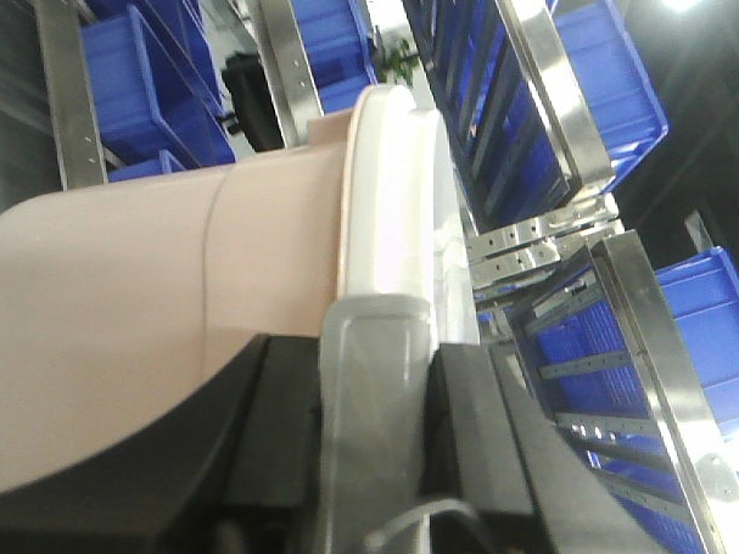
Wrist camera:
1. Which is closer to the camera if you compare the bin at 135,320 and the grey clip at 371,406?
grey clip
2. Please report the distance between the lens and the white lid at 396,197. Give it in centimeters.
12.1
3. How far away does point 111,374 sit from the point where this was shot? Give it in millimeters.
138
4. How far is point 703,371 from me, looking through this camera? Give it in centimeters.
118.3
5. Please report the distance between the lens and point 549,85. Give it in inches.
43.4
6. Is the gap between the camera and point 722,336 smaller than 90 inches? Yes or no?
Yes.
